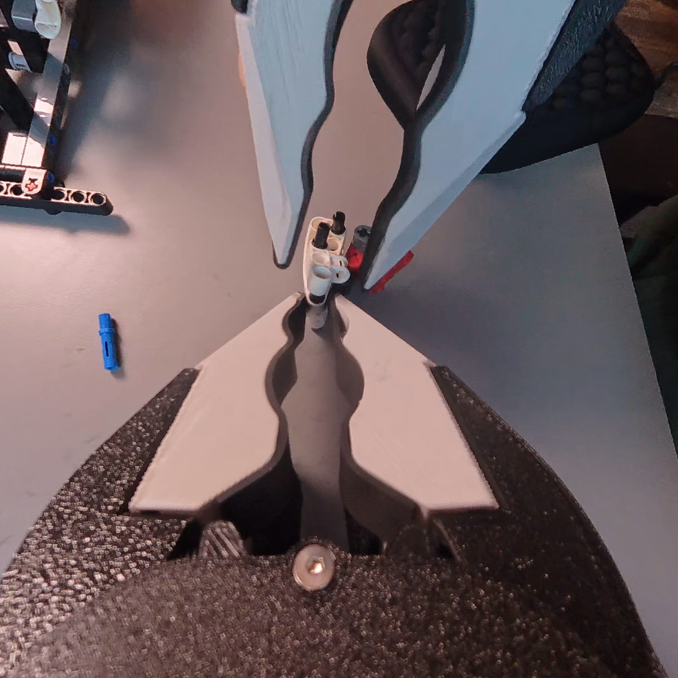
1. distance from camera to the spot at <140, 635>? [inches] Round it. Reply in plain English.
Depth: 2 inches.
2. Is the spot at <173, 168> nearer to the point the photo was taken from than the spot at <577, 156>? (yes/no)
Yes
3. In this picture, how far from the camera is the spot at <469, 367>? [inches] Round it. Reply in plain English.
The spot at <469, 367> sits about 7 inches away.
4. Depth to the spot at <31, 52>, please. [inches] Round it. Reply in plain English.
About 6 inches.
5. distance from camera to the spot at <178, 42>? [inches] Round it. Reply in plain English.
Depth: 8 inches.
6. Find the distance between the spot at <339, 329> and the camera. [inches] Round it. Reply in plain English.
Maybe 5 inches.
